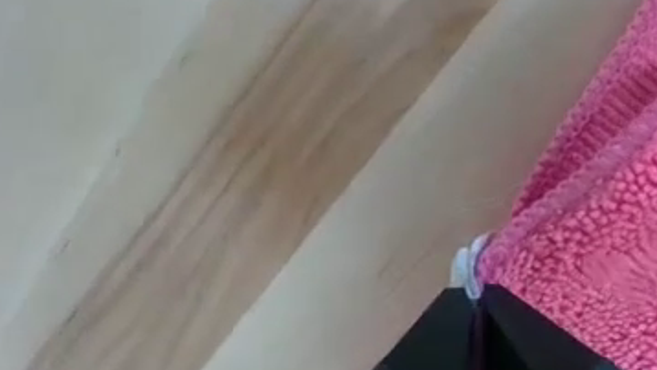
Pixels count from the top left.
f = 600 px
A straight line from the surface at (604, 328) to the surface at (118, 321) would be 4.3 inches long.
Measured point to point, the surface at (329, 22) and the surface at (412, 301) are 2.4 inches apart.
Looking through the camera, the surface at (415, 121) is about 4.7 inches away.
